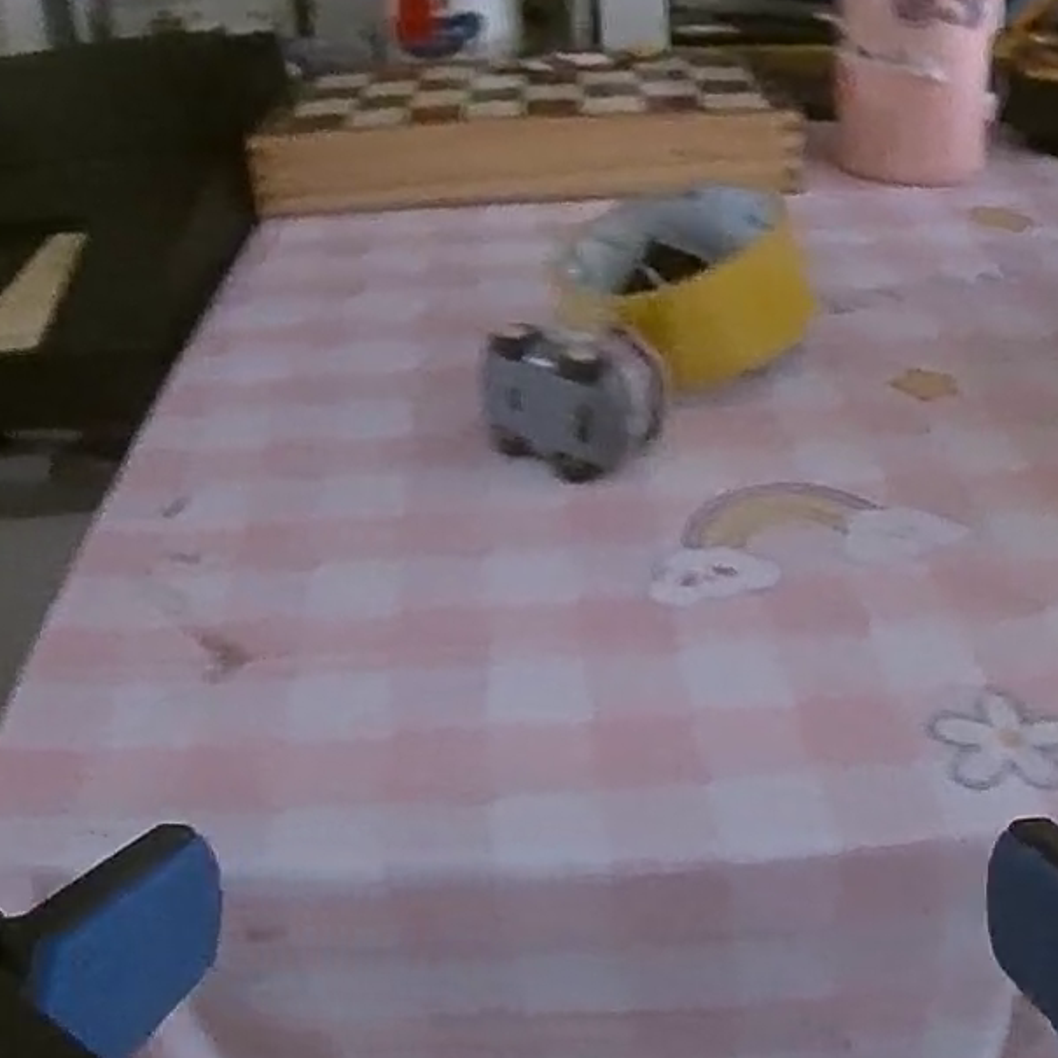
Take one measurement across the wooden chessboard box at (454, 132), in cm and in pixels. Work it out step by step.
Actual span ≈ 28.8 cm
Opposite edges: (248, 144), (800, 114)
Span in the image = sqrt((800 - 248)^2 + (144 - 114)^2) = 553 px
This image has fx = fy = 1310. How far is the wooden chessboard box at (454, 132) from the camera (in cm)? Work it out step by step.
Distance from the camera = focal length * actual span / span in the image = 1310 * 28.8 / 553 = 68.2 cm
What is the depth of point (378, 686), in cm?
35.1
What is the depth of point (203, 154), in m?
0.649
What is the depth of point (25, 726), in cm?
33.7
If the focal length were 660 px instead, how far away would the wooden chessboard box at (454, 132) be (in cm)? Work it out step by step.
Distance from the camera = focal length * actual span / span in the image = 660 * 28.8 / 553 = 34.4 cm
